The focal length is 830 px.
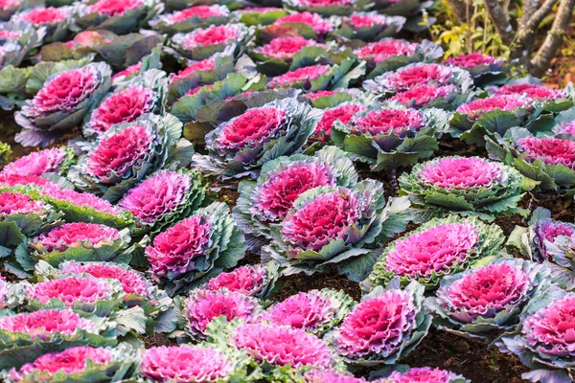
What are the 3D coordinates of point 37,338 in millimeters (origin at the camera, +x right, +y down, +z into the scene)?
(-637, 376, 2111)

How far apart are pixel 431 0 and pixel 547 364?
3.66m

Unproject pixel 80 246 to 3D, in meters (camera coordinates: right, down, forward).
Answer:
(-0.70, 0.19, 2.79)

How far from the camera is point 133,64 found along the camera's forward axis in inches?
181

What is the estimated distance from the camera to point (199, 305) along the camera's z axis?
8.69 feet

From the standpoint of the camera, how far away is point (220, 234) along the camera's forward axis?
3018mm

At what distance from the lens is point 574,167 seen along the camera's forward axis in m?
2.99

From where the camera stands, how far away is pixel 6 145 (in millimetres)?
4051

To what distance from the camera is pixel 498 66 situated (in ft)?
13.6

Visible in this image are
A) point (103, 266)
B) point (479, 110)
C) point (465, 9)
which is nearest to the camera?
point (103, 266)

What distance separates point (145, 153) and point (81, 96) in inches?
31.3

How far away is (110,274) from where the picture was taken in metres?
2.61

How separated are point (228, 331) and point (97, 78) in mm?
2111

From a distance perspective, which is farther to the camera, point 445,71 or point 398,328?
point 445,71

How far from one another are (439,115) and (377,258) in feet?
2.88

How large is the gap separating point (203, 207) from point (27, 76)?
1.60 metres

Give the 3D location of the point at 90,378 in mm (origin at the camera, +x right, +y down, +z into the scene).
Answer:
(-481, 458, 2021)

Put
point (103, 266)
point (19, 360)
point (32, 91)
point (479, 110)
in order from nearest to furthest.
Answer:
point (19, 360) → point (103, 266) → point (479, 110) → point (32, 91)

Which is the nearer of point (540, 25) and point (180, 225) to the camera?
point (180, 225)

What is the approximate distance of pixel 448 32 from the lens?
491 centimetres

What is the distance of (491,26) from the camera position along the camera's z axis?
511cm

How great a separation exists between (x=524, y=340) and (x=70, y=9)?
158 inches

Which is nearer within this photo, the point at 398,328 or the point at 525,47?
the point at 398,328
